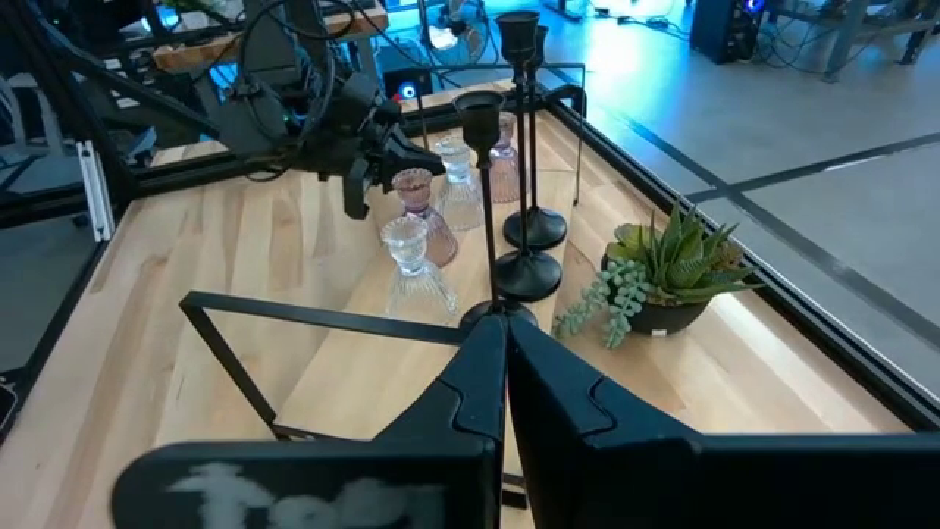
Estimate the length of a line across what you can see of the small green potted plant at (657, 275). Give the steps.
Real size ≈ 14.9 cm
Opposite edges: (574, 304), (739, 247)
Size in pixels = √((739 - 574)² + (304 - 247)²) = 175 px
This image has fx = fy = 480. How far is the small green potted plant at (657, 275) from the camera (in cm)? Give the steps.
Distance from the camera = focal length · real size / size in pixels = 480 · 14.9 / 175 = 40.9 cm
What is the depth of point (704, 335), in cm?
44.6
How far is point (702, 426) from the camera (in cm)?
37.8
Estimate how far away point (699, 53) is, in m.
3.41
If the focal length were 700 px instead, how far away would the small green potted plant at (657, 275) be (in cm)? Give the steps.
Distance from the camera = focal length · real size / size in pixels = 700 · 14.9 / 175 = 59.6 cm
